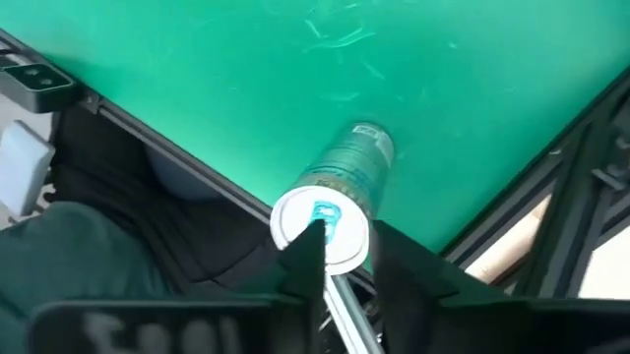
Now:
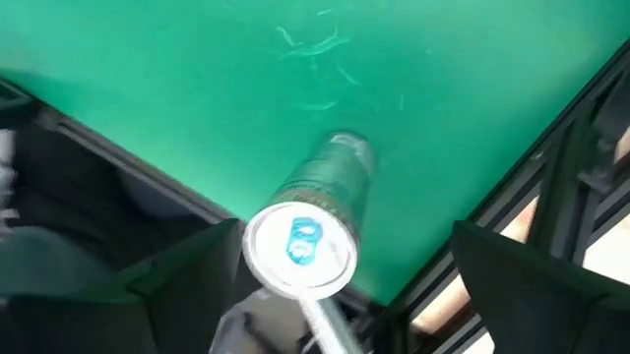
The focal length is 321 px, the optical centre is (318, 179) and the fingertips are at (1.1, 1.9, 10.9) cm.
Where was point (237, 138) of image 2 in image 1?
[265, 125]
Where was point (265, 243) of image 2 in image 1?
[290, 222]
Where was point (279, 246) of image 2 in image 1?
[301, 224]
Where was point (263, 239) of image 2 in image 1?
[289, 219]
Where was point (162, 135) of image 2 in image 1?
[195, 120]
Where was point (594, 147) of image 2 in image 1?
[612, 144]
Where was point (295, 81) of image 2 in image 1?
[321, 72]
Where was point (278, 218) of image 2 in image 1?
[301, 200]
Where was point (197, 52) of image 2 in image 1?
[230, 43]
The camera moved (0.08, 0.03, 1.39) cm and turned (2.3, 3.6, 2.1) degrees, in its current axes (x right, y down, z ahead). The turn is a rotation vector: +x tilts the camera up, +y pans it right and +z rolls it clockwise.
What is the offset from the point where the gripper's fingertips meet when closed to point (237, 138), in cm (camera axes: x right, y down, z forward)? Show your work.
Same point in image 1: (265, 125)
Lens distortion: small
Without the rotation = (265, 125) rotated by (-2.3, -3.6, -2.1) degrees = (243, 140)
Shift in x = 243 - 237 = 6 px, too small to triangulate
Estimated depth ≈ 28.5 cm
Right of the camera = (x - centre x) × depth / focal length = (237 - 318) × 28.5 / 321 = -7.2 cm
Down from the camera = (y - centre y) × depth / focal length = (138 - 179) × 28.5 / 321 = -3.6 cm
Offset = (right, down, depth) - fingertips = (-7.2, -3.6, 28.5) - (1.1, 1.9, 10.9) = (-8.3, -5.5, 17.6) cm
Between the fingers? no
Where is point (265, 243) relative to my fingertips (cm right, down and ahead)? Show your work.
Same point in image 1: (290, 222)
Lens distortion: small
Without the rotation = (290, 222) rotated by (-2.3, -3.6, -2.1) degrees = (271, 237)
Shift in x = 271 - 265 = 6 px, too small to triangulate
Estimated depth ≈ 16.2 cm
Right of the camera = (x - centre x) × depth / focal length = (265 - 318) × 16.2 / 321 = -2.7 cm
Down from the camera = (y - centre y) × depth / focal length = (243 - 179) × 16.2 / 321 = 3.2 cm
Offset = (right, down, depth) - fingertips = (-2.7, 3.2, 16.2) - (1.1, 1.9, 10.9) = (-3.8, 1.3, 5.3) cm
Between the fingers? no
